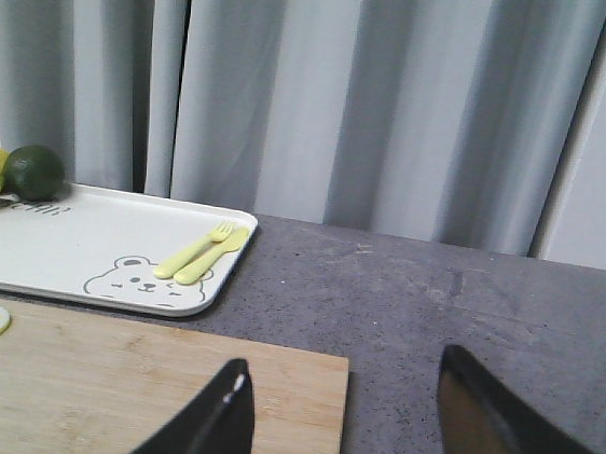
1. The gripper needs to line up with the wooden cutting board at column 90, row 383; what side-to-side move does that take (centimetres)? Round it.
18 cm to the left.
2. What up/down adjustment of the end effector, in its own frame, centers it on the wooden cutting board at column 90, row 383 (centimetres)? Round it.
Move 15 cm down.
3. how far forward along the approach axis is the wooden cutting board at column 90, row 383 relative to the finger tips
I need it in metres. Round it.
The wooden cutting board at column 90, row 383 is 0.22 m ahead.
